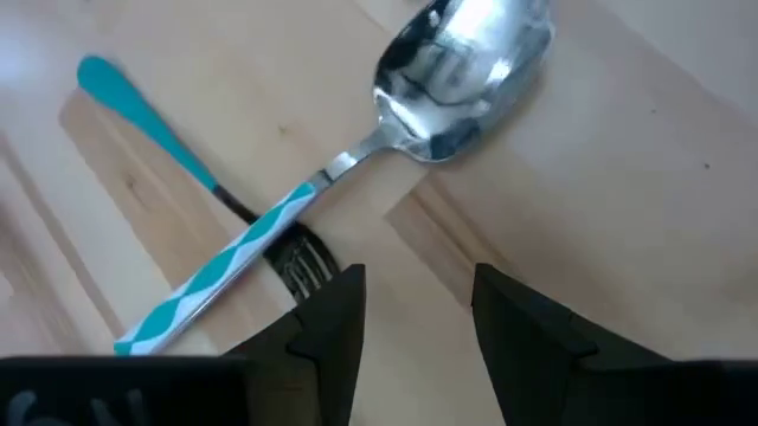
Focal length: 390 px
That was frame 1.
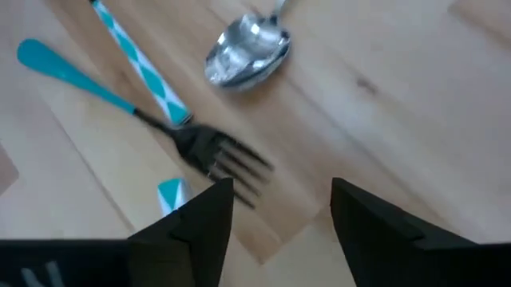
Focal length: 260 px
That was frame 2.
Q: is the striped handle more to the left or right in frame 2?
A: left
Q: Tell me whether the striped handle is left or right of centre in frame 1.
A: left
